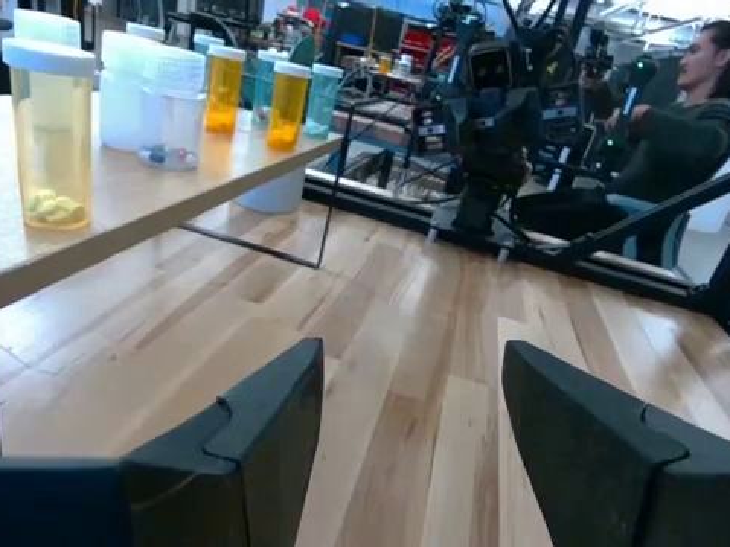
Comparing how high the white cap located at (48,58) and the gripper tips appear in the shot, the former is higher.
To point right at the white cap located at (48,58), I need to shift 11.5 centimeters left and 6.8 centimeters up.
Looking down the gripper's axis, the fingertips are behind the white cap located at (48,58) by 7.3 centimeters.
